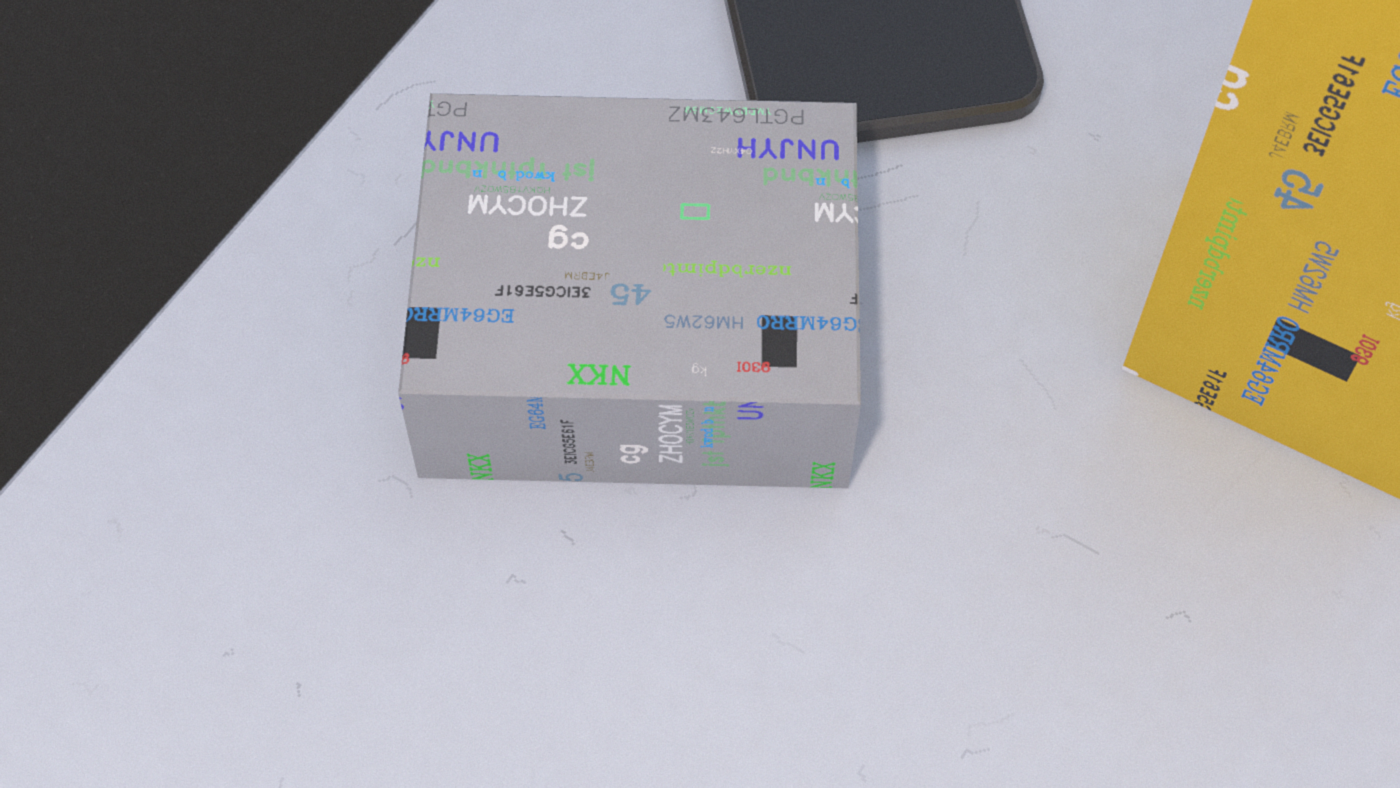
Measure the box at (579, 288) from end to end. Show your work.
Actual size ~ 10.2 cm
Edges: (410, 285), (858, 295)
Apparent size = sqrt((858 - 410)**2 + (295 - 285)**2) = 448 px
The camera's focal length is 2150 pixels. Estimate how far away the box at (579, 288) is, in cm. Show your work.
Distance from the camera = focal length * actual size / apparent size = 2150 * 10.2 / 448 = 49.0 cm
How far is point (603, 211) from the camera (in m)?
0.499
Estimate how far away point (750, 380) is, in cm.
47.7
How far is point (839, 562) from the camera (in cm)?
50.2
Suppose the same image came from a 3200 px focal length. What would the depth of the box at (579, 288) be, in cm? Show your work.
Distance from the camera = focal length * actual size / apparent size = 3200 * 10.2 / 448 = 72.9 cm
